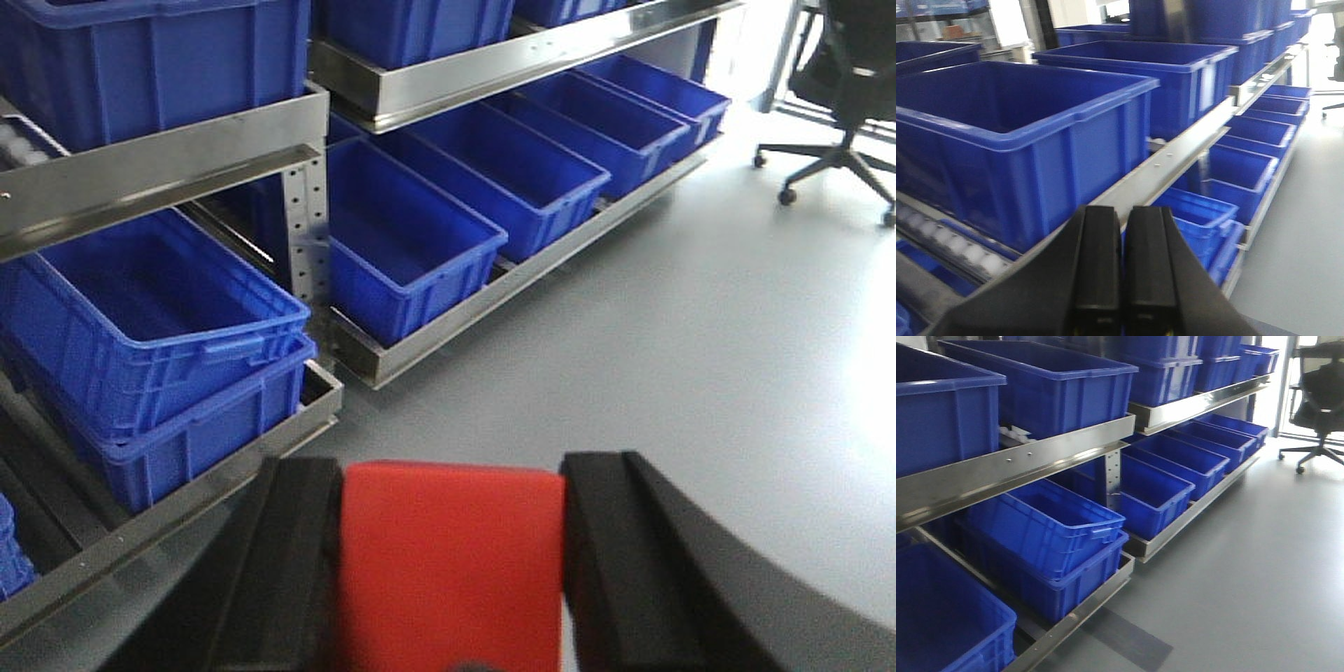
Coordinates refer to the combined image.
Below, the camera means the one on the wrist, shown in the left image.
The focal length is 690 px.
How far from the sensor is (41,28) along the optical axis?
0.688m

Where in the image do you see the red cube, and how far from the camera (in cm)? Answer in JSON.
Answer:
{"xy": [448, 548], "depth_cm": 10.1}

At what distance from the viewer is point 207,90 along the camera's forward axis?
0.832 meters

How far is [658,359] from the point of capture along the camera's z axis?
176.8 centimetres

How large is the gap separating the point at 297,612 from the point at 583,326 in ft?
6.026

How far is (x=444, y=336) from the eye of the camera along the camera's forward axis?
1.503 m

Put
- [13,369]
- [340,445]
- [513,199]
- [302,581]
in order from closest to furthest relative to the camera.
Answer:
[302,581], [13,369], [340,445], [513,199]

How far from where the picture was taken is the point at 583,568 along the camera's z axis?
0.094m

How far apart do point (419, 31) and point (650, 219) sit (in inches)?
61.24

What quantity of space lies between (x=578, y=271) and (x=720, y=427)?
703mm

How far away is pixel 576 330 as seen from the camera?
1856mm

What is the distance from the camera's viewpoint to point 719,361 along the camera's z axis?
1779 millimetres

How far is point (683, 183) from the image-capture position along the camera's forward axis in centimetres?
271.5

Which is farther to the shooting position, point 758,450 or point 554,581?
point 758,450

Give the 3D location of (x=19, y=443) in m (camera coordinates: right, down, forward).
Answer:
(-0.668, 0.205, 1.085)

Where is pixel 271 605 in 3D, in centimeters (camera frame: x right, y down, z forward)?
(-2.1, 3.5, 8.3)

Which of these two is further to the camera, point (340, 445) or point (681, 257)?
point (681, 257)

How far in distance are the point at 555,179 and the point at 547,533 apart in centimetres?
182.8
